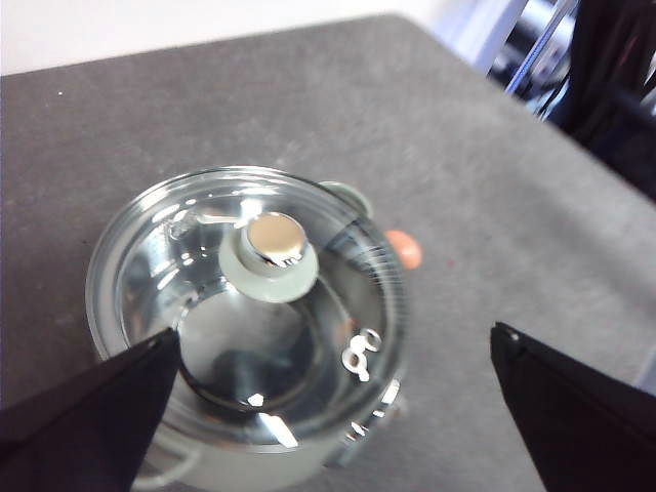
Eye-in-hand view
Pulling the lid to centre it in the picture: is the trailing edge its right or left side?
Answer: left
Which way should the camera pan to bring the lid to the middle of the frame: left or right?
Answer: left
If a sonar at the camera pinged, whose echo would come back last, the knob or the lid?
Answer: the lid
